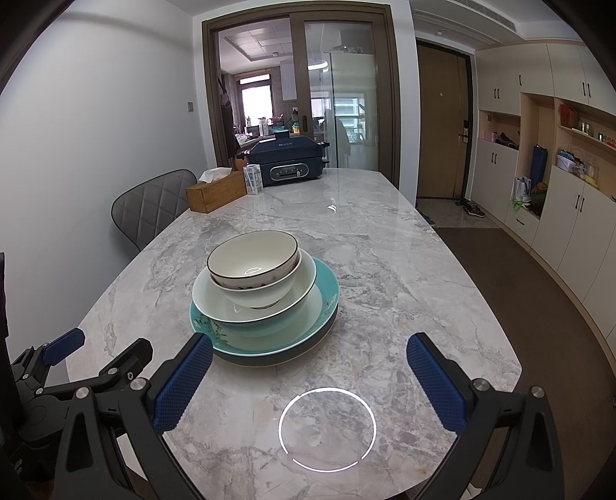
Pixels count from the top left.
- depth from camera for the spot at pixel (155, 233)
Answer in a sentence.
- The camera sees the spot at pixel (155, 233) at a depth of 91.7 centimeters.
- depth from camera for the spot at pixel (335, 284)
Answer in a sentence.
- The camera sees the spot at pixel (335, 284) at a depth of 31.0 centimeters.
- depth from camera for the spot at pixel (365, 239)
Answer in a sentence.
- The camera sees the spot at pixel (365, 239) at a depth of 50.0 centimeters.
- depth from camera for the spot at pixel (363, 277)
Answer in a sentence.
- The camera sees the spot at pixel (363, 277) at a depth of 39.2 centimeters.
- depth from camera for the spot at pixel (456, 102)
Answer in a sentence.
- The camera sees the spot at pixel (456, 102) at a depth of 216.6 centimeters.
